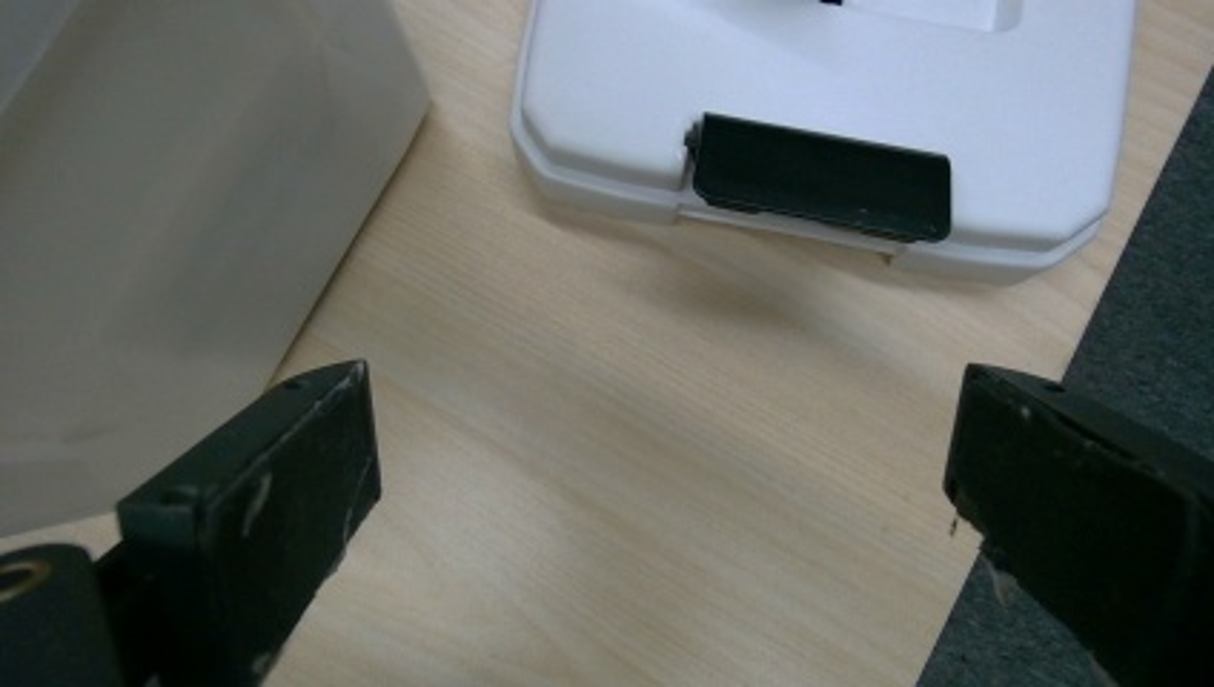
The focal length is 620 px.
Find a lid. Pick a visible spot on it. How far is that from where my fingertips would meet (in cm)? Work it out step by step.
Where the fingertips would meet: at (655, 379), depth: about 11.2 cm
Lid: at (800, 87), depth: about 17.7 cm
Ahead = object depth - fingertip depth = 17.7 - 11.2 = 6.5 cm
Right of the fingertips: about 4.7 cm
Down from the fingertips: about -8.0 cm
Distance = sqrt(ahead^2 + right^2 + down^2) = sqrt(6.5^2 + 4.7^2 + (-8.0)^2) = 11.3 cm
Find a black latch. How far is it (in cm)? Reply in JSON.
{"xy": [820, 176], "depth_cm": 15.9}
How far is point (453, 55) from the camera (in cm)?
21.2
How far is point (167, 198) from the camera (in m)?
0.12
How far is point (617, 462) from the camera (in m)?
0.19
